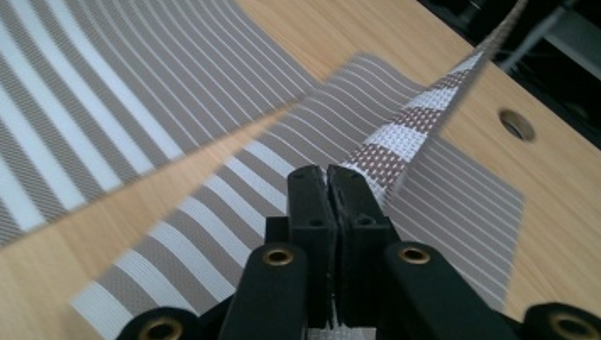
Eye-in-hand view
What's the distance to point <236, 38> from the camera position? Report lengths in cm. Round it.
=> ~35 cm
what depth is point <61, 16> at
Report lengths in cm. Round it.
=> ~28 cm
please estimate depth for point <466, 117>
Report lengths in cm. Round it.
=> ~41 cm
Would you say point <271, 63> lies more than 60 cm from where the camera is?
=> no
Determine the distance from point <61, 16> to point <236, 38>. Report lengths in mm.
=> ~142 mm
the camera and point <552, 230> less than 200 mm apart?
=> no
